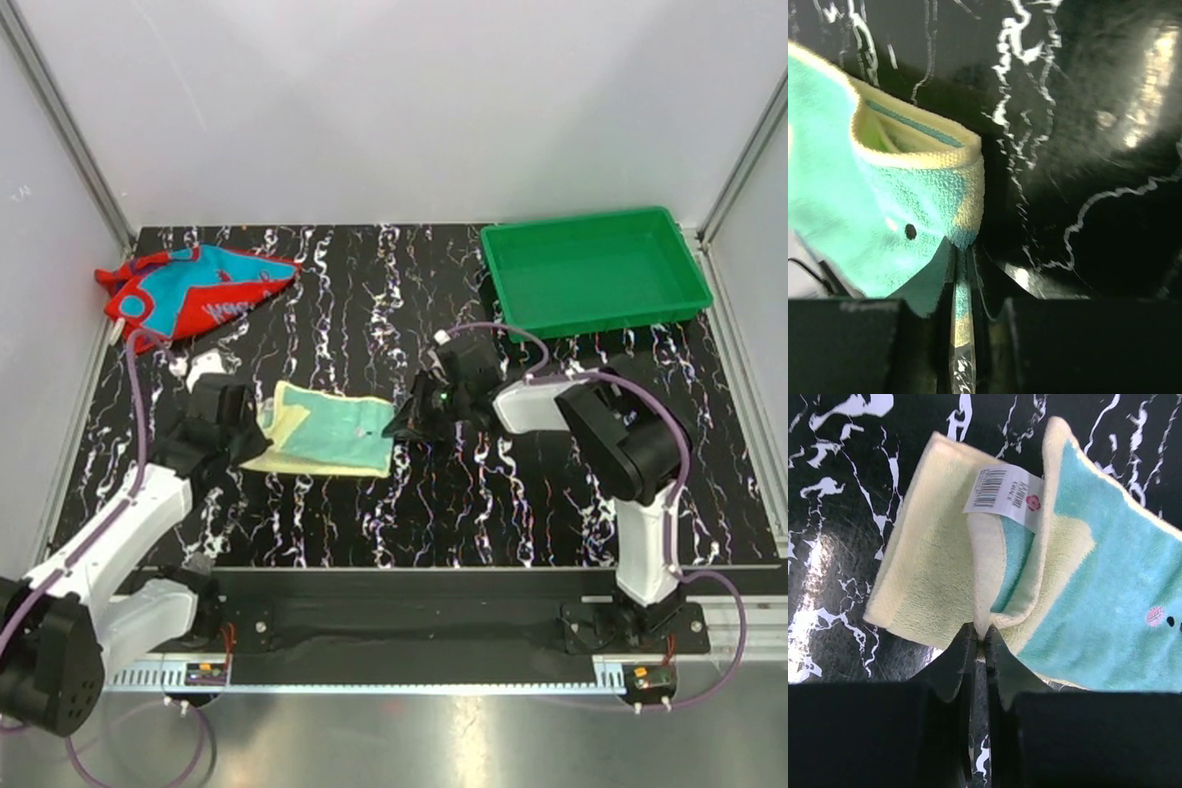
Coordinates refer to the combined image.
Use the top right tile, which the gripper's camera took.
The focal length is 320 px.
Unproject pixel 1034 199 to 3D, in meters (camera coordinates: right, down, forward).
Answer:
(0.017, 0.001, 0.112)

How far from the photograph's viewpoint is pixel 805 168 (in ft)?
0.661

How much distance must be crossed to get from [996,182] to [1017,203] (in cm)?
1.2

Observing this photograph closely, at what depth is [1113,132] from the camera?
0.083 m

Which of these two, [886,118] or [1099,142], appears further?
[886,118]

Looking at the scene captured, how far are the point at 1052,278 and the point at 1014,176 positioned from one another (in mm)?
41

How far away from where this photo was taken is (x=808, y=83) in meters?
0.173

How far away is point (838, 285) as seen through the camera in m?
0.470

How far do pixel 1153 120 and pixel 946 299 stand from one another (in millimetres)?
64

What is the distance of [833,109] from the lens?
0.170m

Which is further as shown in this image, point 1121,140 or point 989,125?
point 989,125

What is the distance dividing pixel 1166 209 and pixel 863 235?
163 mm

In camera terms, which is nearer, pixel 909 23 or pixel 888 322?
pixel 888 322

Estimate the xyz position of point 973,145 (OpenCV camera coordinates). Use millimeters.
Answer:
(-4, -18, 113)

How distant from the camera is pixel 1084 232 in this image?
102mm

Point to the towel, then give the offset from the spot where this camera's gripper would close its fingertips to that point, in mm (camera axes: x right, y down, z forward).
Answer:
[839, 172], offset (-76, -36, 39)

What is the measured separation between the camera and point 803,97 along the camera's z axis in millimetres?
179

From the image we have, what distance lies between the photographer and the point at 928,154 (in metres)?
0.112
